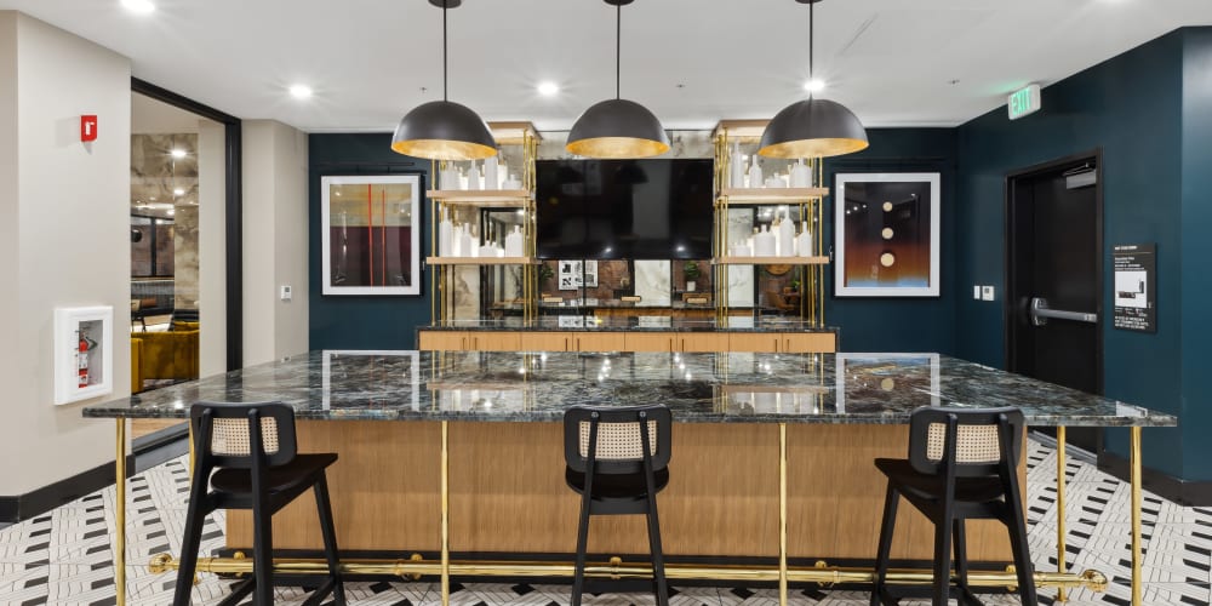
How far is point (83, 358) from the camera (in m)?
3.629
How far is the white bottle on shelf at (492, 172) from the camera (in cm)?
520.7
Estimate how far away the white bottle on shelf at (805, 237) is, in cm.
519.9
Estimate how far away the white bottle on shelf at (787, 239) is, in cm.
527.0
